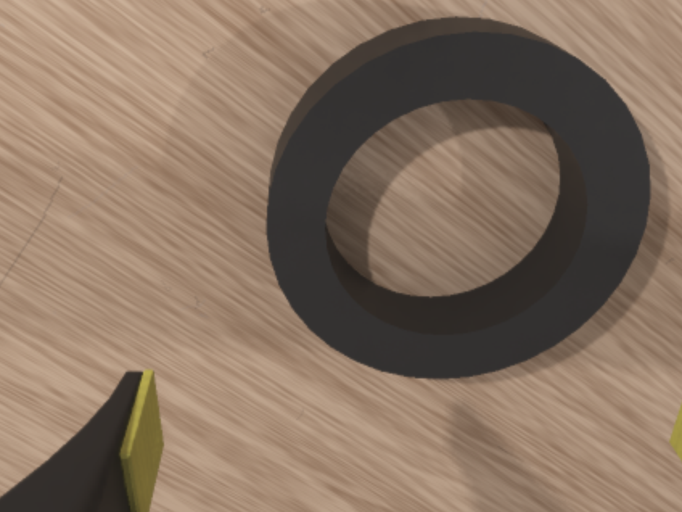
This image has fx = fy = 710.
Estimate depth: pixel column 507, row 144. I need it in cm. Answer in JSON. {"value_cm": 22.6}
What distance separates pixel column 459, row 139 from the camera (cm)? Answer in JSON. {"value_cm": 22.4}
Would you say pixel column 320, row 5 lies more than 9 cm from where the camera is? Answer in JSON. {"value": true}
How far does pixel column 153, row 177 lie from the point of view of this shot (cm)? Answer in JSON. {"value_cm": 22.4}
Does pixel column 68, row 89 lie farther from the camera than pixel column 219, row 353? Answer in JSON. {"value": false}
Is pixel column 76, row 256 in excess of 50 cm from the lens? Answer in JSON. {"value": false}
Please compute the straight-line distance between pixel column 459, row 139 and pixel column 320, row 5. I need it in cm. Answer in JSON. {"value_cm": 5.9}
